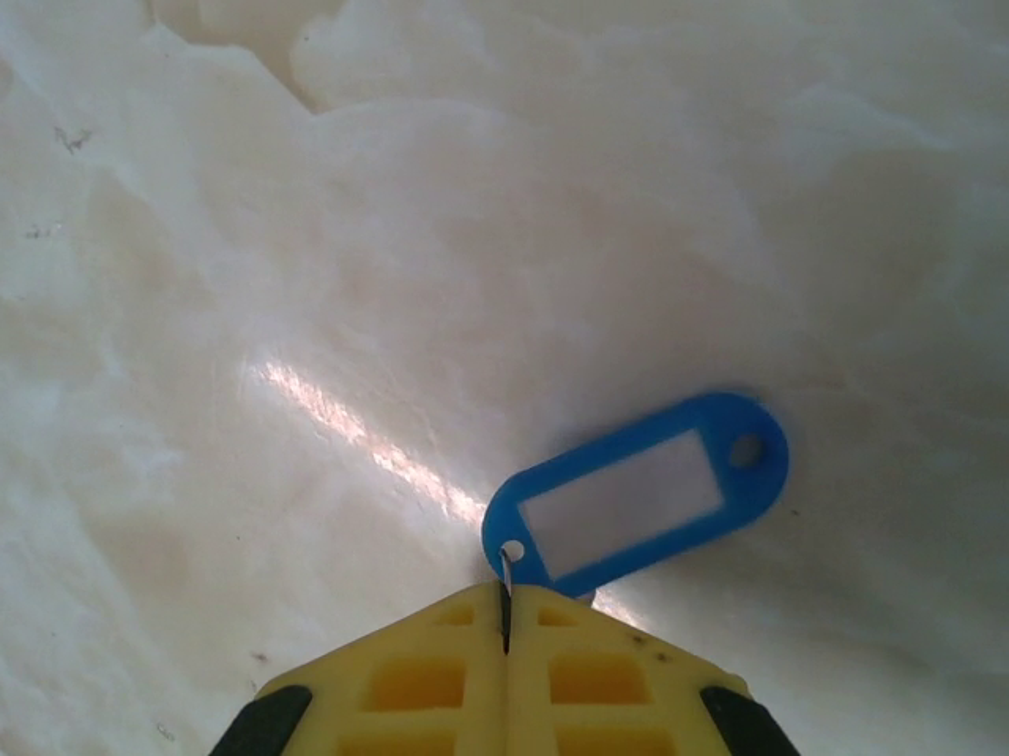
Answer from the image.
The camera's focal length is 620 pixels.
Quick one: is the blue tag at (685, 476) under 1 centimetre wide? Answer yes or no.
no
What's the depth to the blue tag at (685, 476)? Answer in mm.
98
